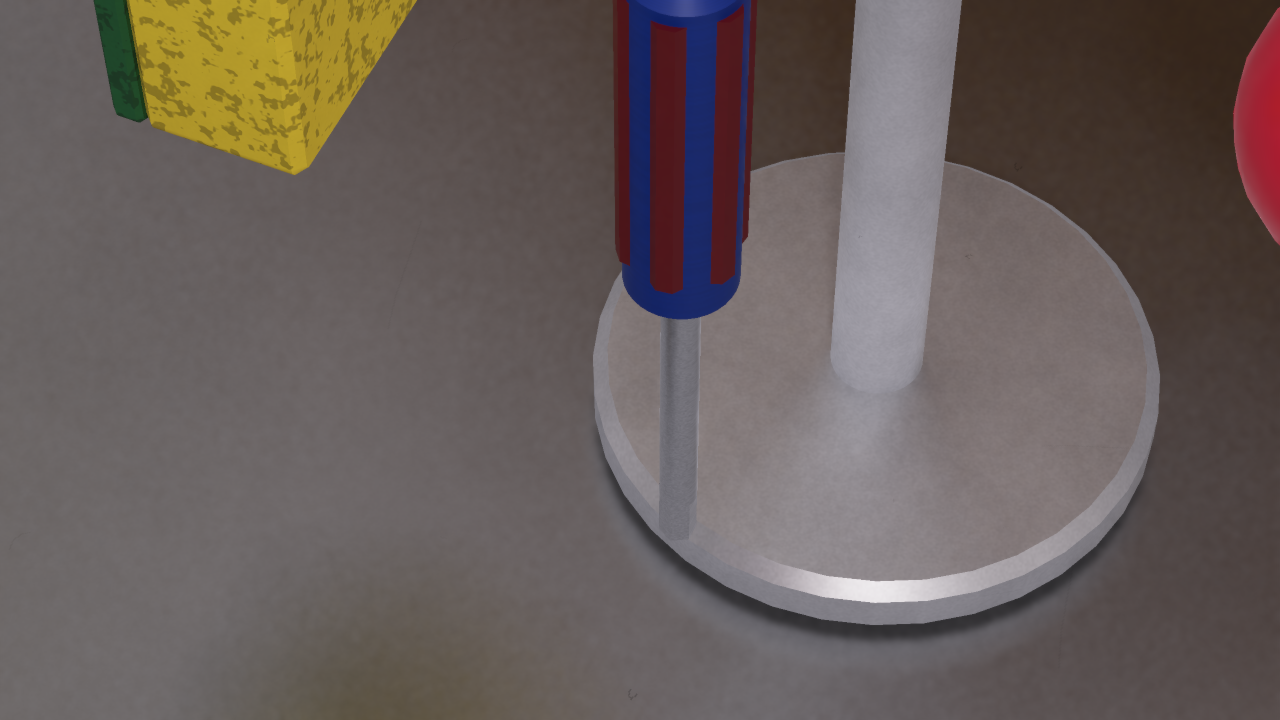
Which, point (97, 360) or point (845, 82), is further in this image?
point (845, 82)

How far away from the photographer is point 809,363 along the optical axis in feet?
2.252

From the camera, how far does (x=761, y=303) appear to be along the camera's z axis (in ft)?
2.284

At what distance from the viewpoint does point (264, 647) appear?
661 mm

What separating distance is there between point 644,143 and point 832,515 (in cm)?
21.7

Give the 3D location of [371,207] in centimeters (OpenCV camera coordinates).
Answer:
(-5.8, -3.3, 73.0)

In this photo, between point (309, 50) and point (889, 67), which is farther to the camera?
point (889, 67)

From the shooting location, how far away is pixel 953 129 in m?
0.744

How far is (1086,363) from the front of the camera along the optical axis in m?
0.686

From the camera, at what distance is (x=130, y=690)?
656 millimetres

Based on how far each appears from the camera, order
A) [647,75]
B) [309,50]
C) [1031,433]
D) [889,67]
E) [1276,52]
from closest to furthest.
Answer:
1. [647,75]
2. [1276,52]
3. [309,50]
4. [889,67]
5. [1031,433]

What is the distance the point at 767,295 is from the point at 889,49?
0.350 feet

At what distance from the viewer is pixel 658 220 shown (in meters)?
0.468

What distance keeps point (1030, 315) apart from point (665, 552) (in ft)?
0.301

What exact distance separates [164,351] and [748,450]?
0.128 meters

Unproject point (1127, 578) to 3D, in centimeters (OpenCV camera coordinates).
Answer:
(9.8, 4.4, 67.1)

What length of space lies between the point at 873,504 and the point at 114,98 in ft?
0.579

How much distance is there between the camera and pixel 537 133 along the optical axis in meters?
0.743

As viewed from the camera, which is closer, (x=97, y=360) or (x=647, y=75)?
(x=647, y=75)

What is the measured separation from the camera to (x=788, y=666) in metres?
0.659

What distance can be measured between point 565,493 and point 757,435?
0.136ft

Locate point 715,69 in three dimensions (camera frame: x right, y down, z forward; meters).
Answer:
(0.010, -0.039, 0.446)

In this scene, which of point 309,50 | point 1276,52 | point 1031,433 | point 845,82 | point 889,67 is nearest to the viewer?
point 1276,52
